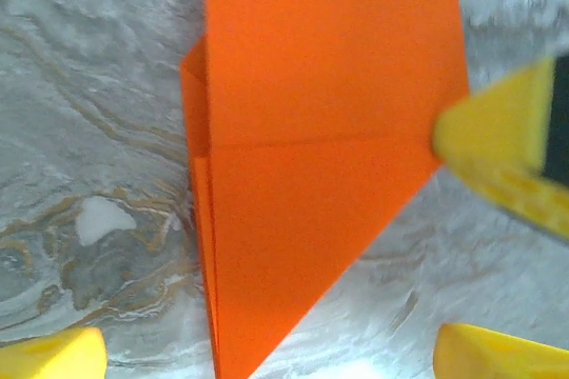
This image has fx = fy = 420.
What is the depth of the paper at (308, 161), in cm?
16.2
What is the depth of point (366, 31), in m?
0.151
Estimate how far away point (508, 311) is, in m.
0.229
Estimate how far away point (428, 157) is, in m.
0.145
